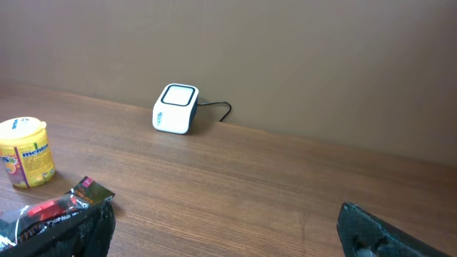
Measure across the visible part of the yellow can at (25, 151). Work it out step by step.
True span ≈ 10.2 cm
Edges: (19, 118), (32, 186)
Apparent span = √((32 - 19)² + (186 - 118)²) = 69 px
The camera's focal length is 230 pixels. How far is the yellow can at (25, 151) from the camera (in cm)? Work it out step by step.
Distance from the camera = focal length × true span / apparent span = 230 × 10.2 / 69 = 34.0 cm
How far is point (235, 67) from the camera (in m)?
0.60
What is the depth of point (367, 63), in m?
0.54
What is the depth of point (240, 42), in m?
0.57
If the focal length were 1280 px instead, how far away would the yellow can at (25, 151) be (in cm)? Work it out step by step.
Distance from the camera = focal length × true span / apparent span = 1280 × 10.2 / 69 = 189.2 cm
